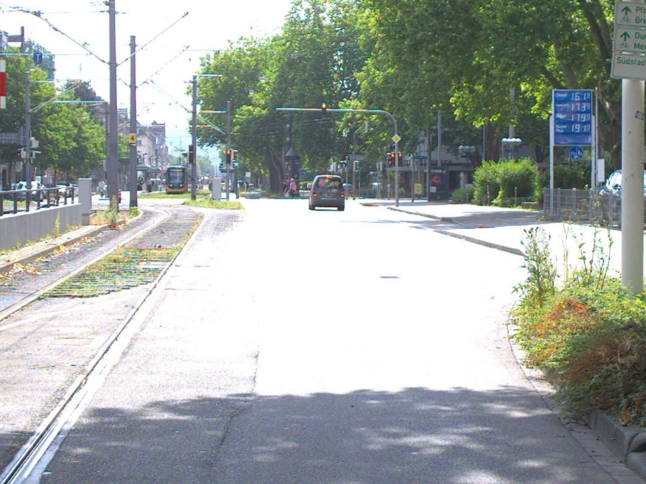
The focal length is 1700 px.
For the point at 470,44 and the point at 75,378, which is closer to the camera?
the point at 75,378

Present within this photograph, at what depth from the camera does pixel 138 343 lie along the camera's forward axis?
51.5 feet

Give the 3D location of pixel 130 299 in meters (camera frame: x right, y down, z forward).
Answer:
(-2.38, 0.71, 21.14)

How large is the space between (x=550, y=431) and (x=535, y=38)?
59.3 metres

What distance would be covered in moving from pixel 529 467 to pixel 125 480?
7.30 ft

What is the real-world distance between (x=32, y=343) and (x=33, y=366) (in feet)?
5.92

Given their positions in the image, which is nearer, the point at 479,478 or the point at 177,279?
the point at 479,478

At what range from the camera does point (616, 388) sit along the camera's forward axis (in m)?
10.8

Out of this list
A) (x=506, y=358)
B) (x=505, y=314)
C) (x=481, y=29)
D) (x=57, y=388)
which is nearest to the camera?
(x=57, y=388)

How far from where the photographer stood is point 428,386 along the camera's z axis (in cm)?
1271

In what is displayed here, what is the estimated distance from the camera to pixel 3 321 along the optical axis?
58.8 feet

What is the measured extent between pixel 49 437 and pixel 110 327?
23.8 ft

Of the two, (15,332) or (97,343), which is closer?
(97,343)

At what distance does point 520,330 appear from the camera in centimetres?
1761

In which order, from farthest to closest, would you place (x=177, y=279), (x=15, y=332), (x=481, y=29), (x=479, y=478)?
(x=481, y=29)
(x=177, y=279)
(x=15, y=332)
(x=479, y=478)

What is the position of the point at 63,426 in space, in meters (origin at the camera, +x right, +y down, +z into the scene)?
(-1.62, 1.14, 10.65)

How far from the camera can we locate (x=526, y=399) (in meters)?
12.0

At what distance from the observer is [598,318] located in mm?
14592

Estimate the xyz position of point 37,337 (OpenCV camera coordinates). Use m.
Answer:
(-2.70, 0.90, 16.12)

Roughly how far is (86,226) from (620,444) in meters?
33.8

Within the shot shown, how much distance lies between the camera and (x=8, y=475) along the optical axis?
346 inches

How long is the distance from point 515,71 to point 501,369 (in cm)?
5488

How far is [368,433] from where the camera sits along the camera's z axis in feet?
34.5
